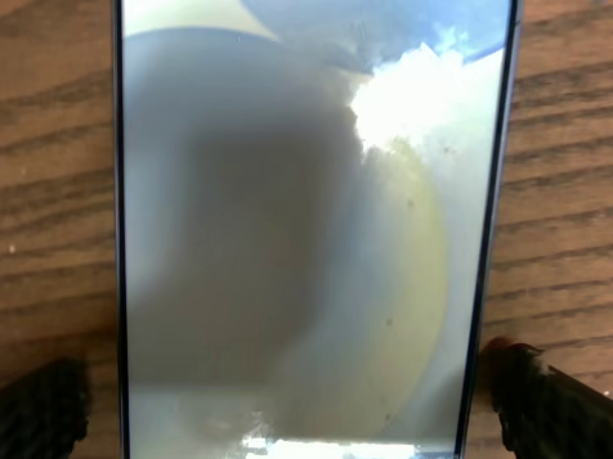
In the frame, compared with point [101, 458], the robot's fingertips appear higher.
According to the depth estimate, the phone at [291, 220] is 8 cm from the camera.
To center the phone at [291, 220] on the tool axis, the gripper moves 0 cm to the right and 4 cm up.
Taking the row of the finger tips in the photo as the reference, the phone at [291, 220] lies above it.
